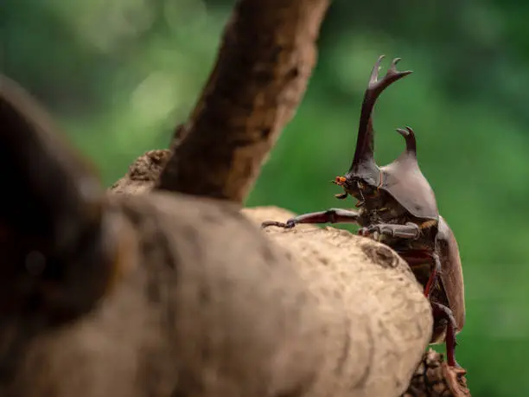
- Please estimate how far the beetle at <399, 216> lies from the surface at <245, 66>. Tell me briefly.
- 7.2 cm
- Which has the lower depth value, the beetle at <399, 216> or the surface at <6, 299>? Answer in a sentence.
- The surface at <6, 299> sits closer.
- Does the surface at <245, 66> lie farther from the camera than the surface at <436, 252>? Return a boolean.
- false
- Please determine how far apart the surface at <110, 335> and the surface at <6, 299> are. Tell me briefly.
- Estimated: 1.5 cm.
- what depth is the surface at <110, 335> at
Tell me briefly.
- Somewhere near 12.8 cm.
